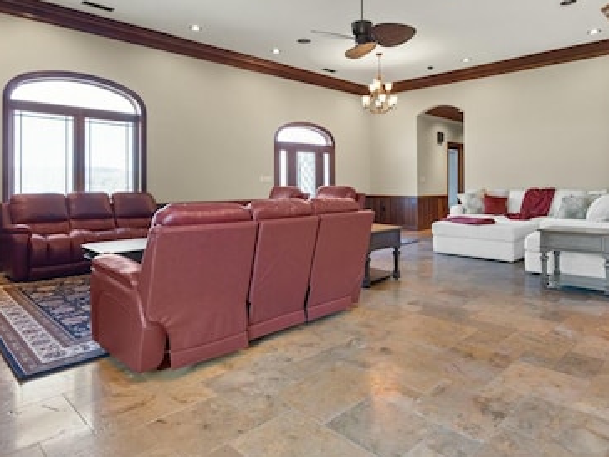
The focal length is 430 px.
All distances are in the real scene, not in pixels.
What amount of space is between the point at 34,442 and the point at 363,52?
14.8ft

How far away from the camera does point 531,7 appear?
16.7ft

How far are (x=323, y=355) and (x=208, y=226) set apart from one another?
1.20 meters

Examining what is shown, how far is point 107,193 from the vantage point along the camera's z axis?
6088mm

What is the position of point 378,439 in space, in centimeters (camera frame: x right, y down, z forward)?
(33, 93, 205)

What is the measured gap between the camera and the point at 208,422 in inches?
86.1

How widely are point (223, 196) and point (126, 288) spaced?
495 cm

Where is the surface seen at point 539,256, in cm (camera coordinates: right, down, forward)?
(285, 31, 526)

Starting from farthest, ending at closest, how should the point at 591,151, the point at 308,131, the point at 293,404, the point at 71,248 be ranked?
the point at 308,131 > the point at 591,151 > the point at 71,248 > the point at 293,404

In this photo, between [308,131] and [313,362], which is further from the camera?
[308,131]

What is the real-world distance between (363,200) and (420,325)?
629 cm

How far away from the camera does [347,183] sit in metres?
9.51

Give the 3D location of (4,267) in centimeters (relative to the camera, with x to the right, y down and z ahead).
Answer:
(-362, 43, 524)

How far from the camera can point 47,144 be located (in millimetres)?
5630

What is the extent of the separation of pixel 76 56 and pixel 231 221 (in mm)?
4604

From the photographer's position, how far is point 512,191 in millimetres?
7585

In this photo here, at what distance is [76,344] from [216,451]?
5.62ft

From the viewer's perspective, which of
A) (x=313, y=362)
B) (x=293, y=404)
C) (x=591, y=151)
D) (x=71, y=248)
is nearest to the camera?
(x=293, y=404)

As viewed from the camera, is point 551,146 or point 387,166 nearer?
point 551,146

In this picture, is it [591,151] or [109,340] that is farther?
[591,151]

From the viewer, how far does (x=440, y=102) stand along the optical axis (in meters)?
8.62

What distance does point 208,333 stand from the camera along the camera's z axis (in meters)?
2.80

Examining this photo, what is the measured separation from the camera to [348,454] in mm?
1949
